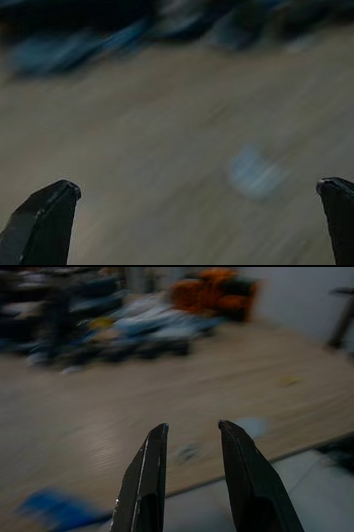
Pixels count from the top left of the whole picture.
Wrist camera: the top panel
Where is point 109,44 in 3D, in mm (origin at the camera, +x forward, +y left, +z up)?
(418, 68, 89)

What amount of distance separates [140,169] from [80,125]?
0.248 ft

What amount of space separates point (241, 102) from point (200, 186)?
8.9cm

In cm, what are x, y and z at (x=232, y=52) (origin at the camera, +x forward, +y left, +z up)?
(36.8, -5.0, 7.1)

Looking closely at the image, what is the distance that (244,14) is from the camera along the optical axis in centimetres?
41.1

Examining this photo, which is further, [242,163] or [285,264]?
[242,163]

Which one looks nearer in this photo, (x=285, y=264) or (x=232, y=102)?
(x=285, y=264)

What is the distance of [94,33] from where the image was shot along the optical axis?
438mm

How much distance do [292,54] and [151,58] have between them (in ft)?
0.41

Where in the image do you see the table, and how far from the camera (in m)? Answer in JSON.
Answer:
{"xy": [147, 201], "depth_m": 0.238}

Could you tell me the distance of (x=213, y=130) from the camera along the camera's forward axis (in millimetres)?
283

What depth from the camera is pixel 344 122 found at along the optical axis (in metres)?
0.27

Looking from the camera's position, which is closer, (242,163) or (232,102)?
(242,163)

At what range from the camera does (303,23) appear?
1.284 feet

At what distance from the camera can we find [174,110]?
310 mm

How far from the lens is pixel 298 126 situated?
27.2 cm

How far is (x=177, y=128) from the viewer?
290 millimetres

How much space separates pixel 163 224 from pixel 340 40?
236 mm
